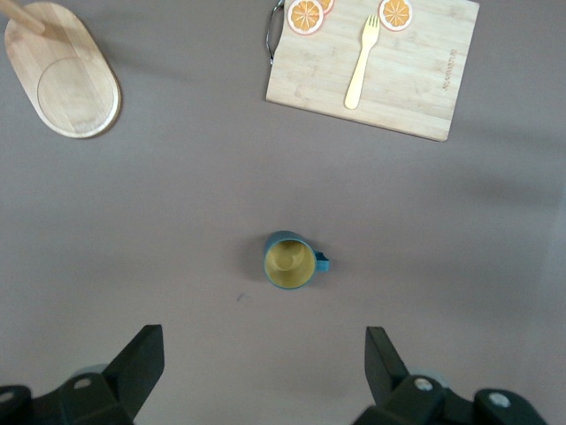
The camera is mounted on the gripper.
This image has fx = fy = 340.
Estimate the real-world distance between pixel <375, 309> and pixel <430, 222>. Use a full sentence.
distance from pixel <375, 309> to pixel <430, 222> is roughly 19.3 centimeters
Estimate the real-world distance between pixel <143, 145> and pixel <307, 199>. Use a full sentence.
distance from pixel <143, 145> to pixel <307, 199> is roughly 29.8 centimeters
Estimate the real-world distance between pixel <281, 112> and pixel <80, 220>. Use a full sentence.
distance from pixel <281, 112> to pixel <80, 220> is roughly 39.5 centimeters
